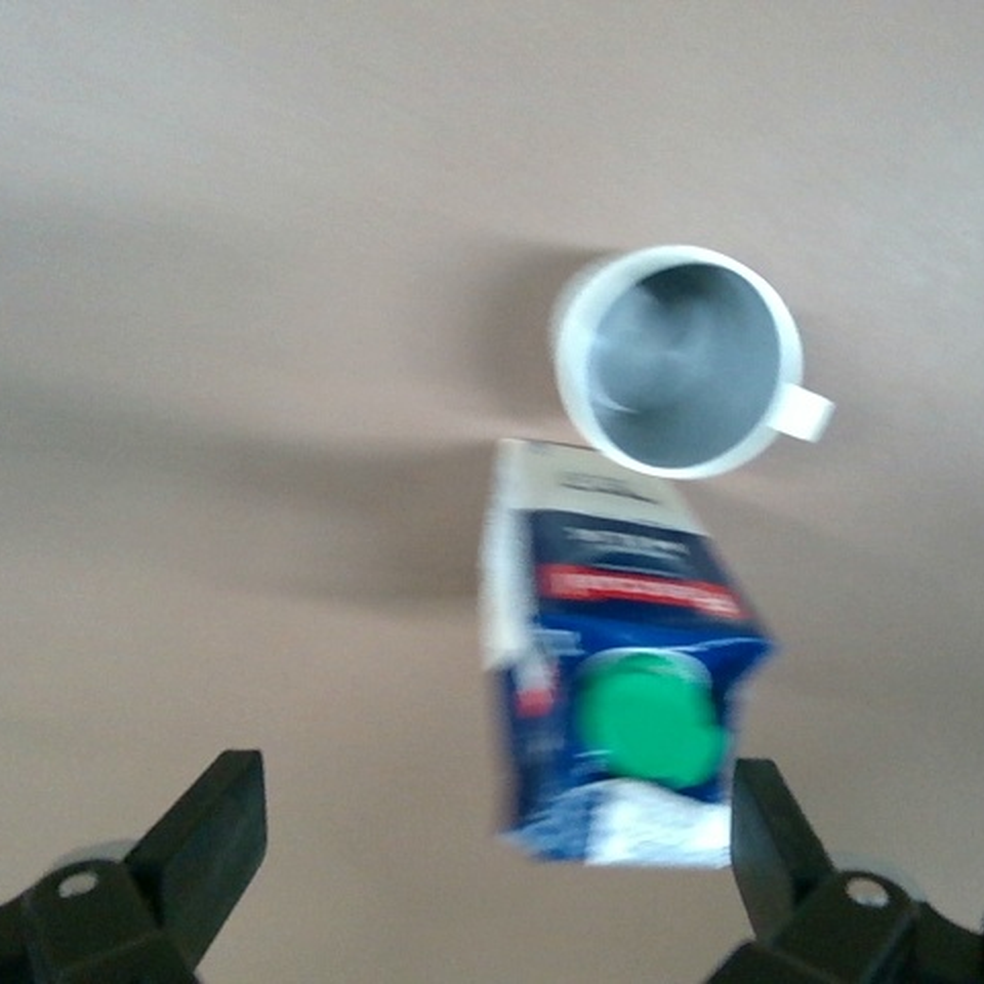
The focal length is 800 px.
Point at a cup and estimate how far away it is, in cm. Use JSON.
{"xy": [677, 349], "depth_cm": 37.4}
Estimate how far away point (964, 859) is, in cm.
48.8
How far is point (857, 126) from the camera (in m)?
0.351
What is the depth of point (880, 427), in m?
0.396
